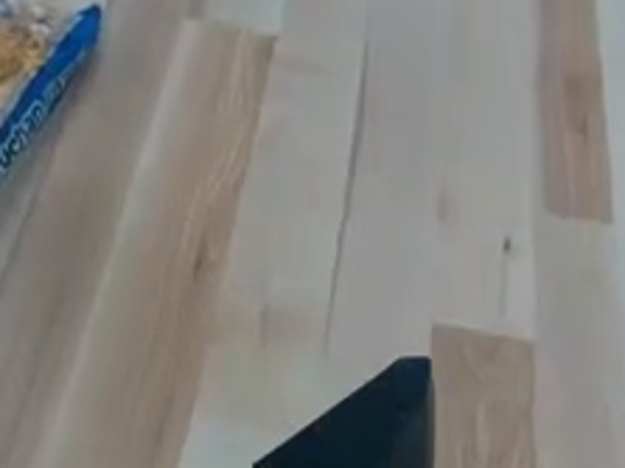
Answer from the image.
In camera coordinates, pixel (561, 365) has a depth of 0.380 m.
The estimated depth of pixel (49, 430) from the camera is 0.330 m.
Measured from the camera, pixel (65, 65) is 0.401 m away.
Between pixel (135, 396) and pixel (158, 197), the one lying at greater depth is pixel (158, 197).
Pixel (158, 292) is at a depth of 0.369 m.
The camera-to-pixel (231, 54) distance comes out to 0.452 m.
